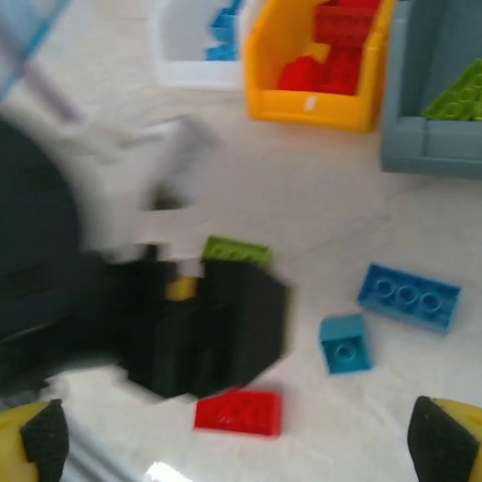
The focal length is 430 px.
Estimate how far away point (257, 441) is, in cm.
32.5
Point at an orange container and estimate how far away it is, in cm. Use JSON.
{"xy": [280, 38], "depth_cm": 40.5}
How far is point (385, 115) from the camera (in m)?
0.303
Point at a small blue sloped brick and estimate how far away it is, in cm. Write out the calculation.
Location: (420, 301)
Edge pixels: (364, 284), (454, 311)
Span in the image = √((454 - 364)² + (311 - 284)²) = 94 px
Actual span ≈ 6.2 cm
Depth = focal length × actual span / span in the image = 430 × 6.2 / 94 = 28.4 cm
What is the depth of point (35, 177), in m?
0.100
